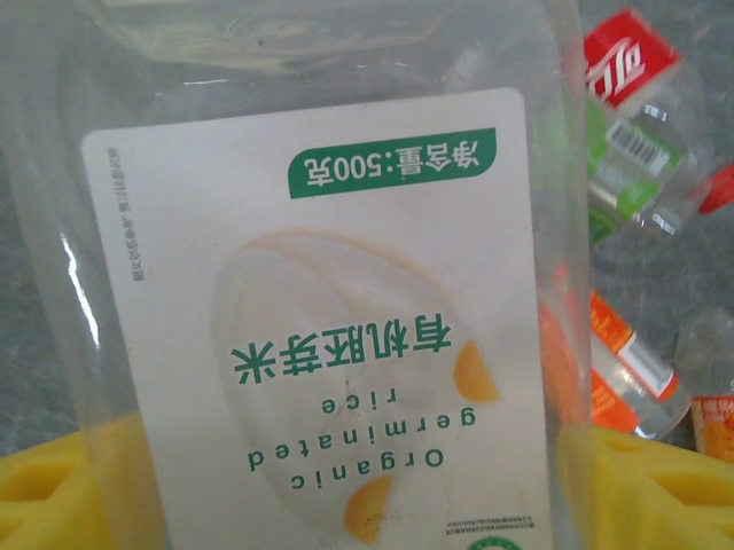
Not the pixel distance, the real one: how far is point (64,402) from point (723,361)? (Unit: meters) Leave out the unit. 0.36
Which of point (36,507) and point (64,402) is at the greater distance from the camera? point (64,402)
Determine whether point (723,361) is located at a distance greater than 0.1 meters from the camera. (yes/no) Yes
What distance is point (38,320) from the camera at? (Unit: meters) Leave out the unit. 0.25
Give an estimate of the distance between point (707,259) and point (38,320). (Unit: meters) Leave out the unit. 0.40
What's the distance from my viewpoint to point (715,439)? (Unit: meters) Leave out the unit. 0.22
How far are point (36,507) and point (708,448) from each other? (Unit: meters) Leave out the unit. 0.28
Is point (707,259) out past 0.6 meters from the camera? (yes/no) No
